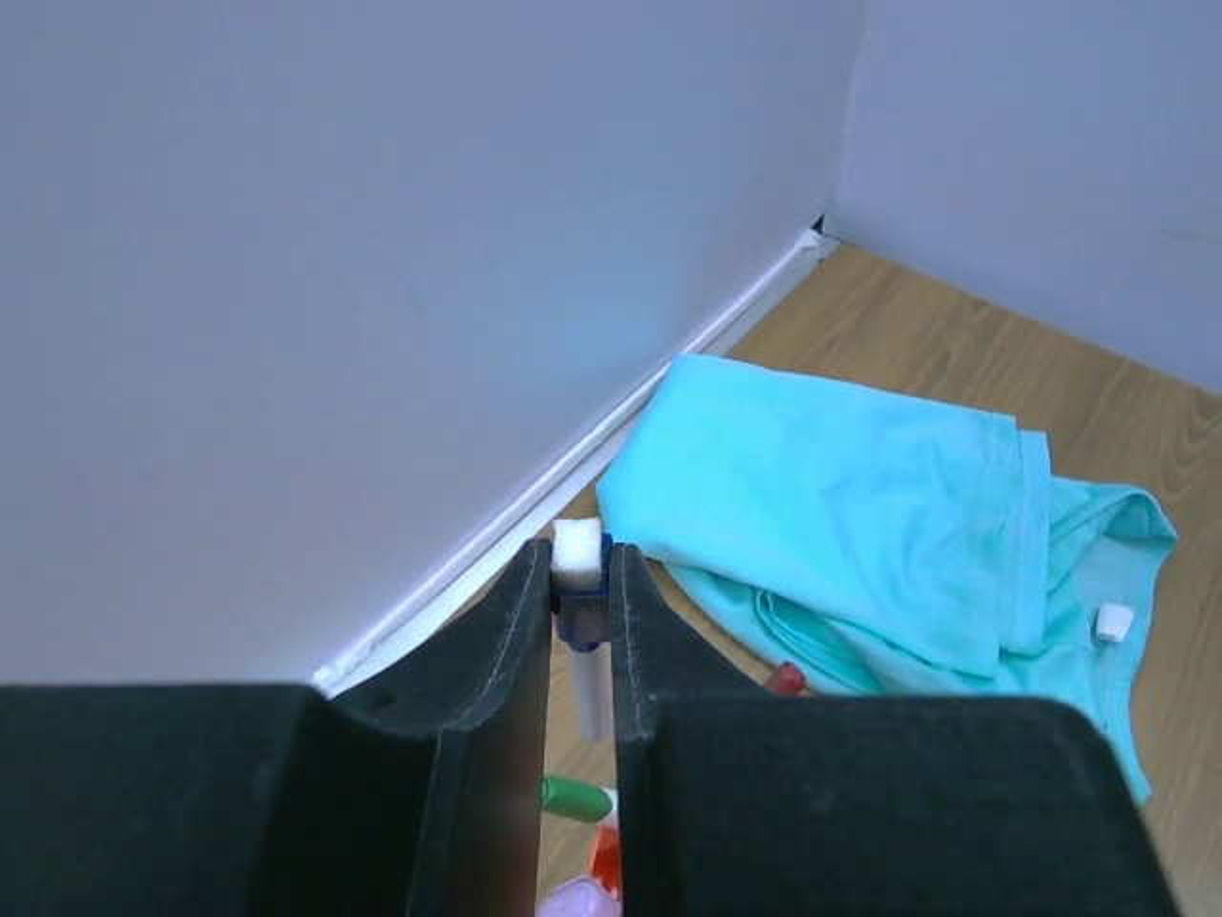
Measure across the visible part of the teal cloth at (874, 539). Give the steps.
Real size ≈ 31.3 cm
Edges: (621, 454), (1147, 632)
Size in pixels = √((1147 - 621)² + (632 - 454)²) = 555 px
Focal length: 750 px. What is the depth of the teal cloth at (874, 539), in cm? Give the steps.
Depth = focal length · real size / size in pixels = 750 · 31.3 / 555 = 42.3 cm
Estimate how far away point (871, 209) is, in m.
0.655
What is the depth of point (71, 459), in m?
0.261
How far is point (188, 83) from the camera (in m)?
0.232
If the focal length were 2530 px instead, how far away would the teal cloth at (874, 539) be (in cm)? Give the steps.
Depth = focal length · real size / size in pixels = 2530 · 31.3 / 555 = 142.7 cm
